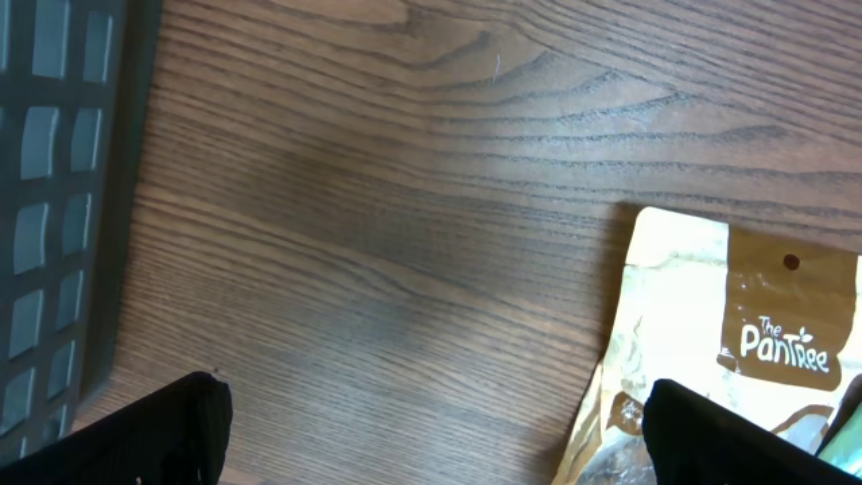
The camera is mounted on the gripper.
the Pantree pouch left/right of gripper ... Right
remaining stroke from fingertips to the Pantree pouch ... 3 in
